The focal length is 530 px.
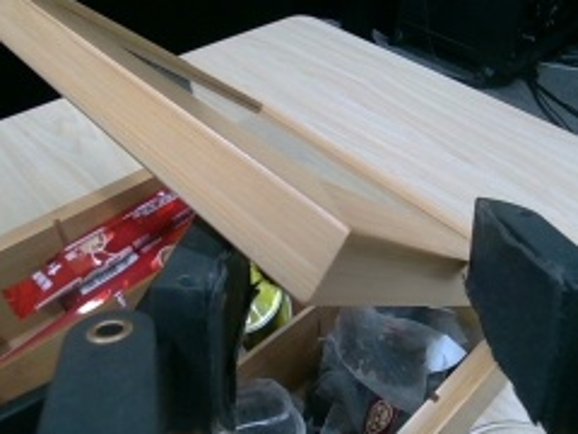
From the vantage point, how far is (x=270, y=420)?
22.5cm

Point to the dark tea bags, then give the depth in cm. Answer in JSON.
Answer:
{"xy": [384, 372], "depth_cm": 23.7}

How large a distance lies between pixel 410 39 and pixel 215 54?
1.438 metres

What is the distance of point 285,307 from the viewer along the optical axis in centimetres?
27.3

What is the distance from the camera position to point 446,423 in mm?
213

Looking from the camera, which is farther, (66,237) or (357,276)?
(66,237)

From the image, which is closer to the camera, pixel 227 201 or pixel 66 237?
pixel 227 201

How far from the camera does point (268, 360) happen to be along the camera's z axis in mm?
246

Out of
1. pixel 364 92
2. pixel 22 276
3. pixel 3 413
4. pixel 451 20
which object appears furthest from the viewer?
pixel 451 20

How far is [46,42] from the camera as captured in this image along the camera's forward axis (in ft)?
0.377

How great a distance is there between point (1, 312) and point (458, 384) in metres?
0.245

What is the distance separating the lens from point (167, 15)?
45.05 inches

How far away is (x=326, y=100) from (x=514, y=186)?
0.204 meters

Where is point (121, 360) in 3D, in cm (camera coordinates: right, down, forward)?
(-1.9, 1.6, 6.2)

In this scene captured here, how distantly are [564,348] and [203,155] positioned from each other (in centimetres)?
5.9

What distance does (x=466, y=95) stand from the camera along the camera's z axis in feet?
1.784

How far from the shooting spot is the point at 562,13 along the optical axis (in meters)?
1.870

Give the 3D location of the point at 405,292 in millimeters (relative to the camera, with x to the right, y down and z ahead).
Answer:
(21, 14, 93)
